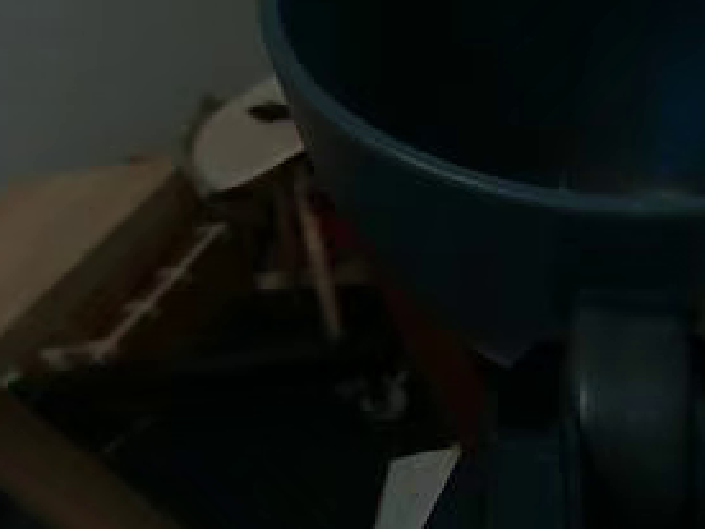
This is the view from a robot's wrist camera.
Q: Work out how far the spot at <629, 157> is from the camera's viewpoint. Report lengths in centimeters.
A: Roughly 17.5 cm.
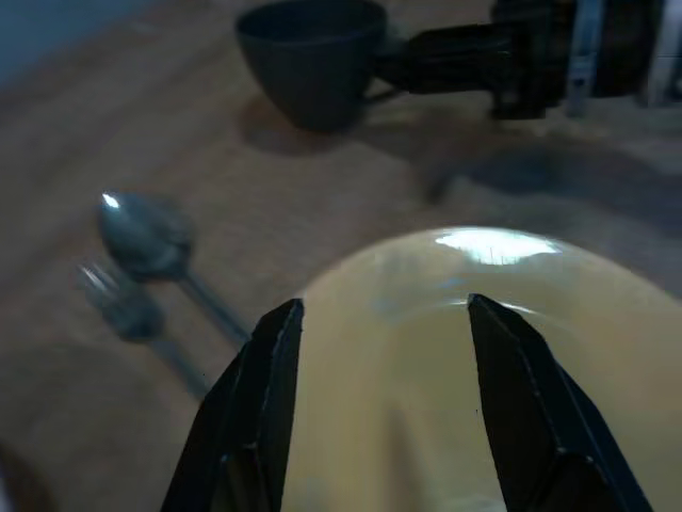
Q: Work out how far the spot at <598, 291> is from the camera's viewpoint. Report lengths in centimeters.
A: Roughly 19.1 cm.
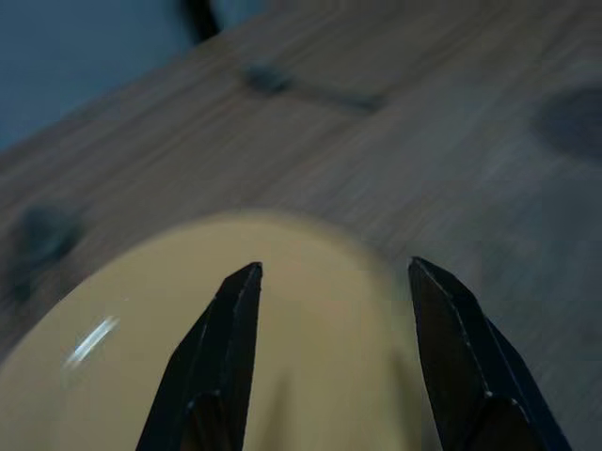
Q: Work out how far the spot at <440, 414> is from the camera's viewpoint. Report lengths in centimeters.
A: Roughly 8.3 cm.
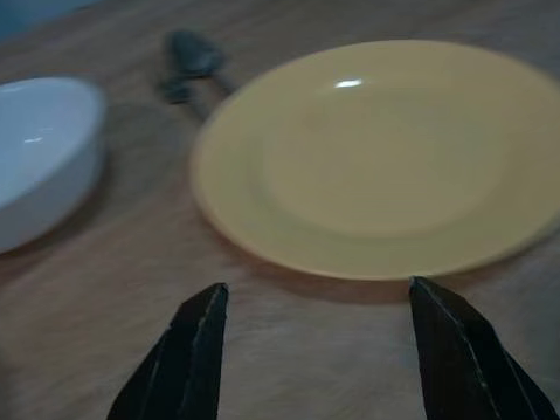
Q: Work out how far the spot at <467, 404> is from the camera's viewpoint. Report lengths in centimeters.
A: Roughly 7.5 cm.
